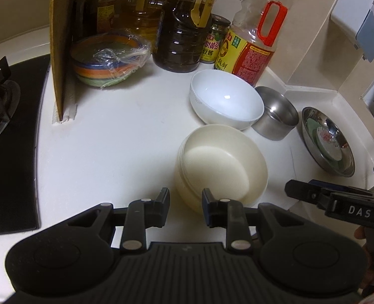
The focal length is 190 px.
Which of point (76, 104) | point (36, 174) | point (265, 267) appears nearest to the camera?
point (265, 267)

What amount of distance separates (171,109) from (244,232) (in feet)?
0.893

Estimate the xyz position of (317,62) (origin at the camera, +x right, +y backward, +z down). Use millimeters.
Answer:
(333, -342, -224)

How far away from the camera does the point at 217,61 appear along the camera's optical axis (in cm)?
38.4

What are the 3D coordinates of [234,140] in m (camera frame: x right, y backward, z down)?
(0.068, -0.261, -0.016)

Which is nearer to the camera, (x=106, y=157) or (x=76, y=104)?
(x=106, y=157)

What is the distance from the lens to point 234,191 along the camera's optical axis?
25.1 centimetres

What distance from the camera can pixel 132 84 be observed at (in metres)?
0.327

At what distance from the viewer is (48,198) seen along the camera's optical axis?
0.592 ft

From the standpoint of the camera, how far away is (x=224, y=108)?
327 mm

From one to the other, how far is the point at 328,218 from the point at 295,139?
18.9 cm

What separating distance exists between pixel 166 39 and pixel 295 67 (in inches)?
11.49

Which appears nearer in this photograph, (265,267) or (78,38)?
(265,267)

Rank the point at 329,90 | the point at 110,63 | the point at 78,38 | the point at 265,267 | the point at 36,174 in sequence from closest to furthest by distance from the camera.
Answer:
the point at 265,267, the point at 36,174, the point at 110,63, the point at 78,38, the point at 329,90

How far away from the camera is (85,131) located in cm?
24.7

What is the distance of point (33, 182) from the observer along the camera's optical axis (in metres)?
0.179

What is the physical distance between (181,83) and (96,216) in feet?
1.087

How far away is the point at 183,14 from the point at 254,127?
0.849 ft

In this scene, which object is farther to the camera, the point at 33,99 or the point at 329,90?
the point at 329,90

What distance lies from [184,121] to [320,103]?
57.0 centimetres

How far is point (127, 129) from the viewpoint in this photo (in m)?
0.267

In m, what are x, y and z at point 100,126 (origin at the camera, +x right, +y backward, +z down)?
(-0.131, -0.258, -0.038)

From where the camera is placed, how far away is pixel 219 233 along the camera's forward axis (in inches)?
8.45
